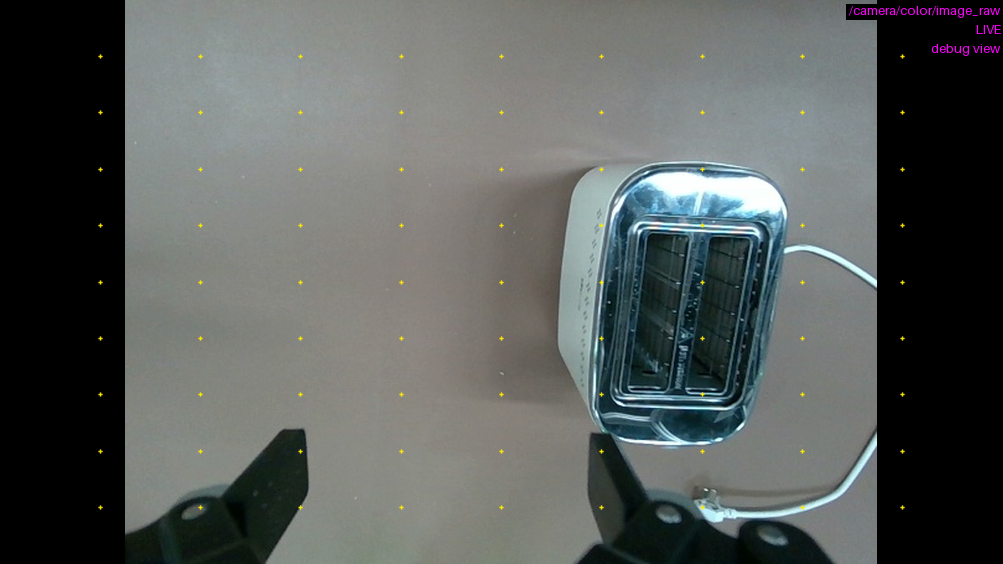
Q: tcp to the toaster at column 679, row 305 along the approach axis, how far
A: It's 24.4 cm.
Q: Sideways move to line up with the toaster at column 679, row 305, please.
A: From here, 18.0 cm to the right.
